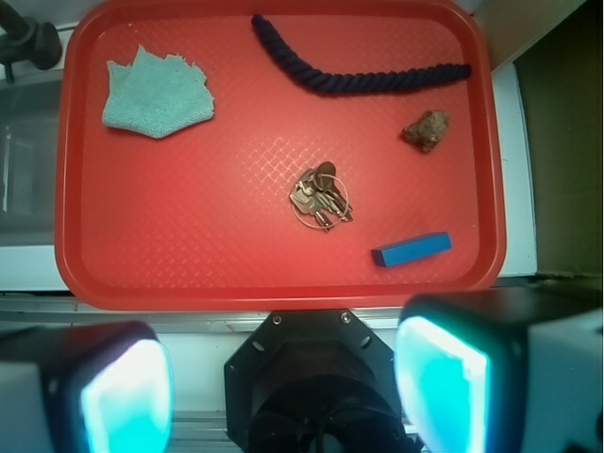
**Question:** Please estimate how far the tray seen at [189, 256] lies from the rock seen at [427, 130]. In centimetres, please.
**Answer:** 24.3 cm

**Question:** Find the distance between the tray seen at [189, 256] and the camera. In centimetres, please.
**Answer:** 28.6 cm

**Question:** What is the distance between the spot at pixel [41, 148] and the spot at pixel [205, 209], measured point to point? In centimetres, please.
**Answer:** 17.9 cm

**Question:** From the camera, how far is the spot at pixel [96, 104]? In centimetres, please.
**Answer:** 29.1 cm

